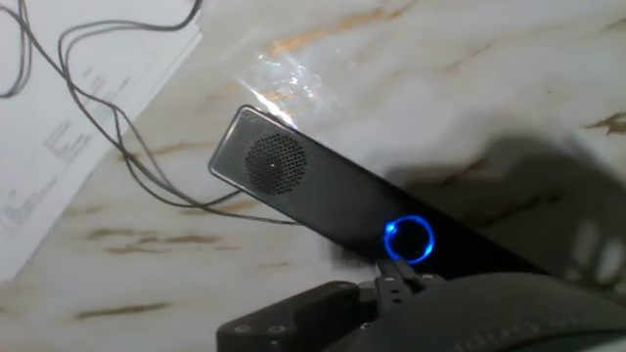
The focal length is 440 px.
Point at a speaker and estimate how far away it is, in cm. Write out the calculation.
Location: (268, 159)
Edge pixels: (356, 252), (393, 185)
Size in the image = √((393 - 356)² + (252 - 185)²) = 77 px
Physical size ≈ 5.8 cm
Depth = focal length × physical size / size in the image = 440 × 5.8 / 77 = 33.1 cm
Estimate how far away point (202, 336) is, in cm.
40.3
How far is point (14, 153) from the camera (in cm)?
38.9
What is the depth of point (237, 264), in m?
0.395
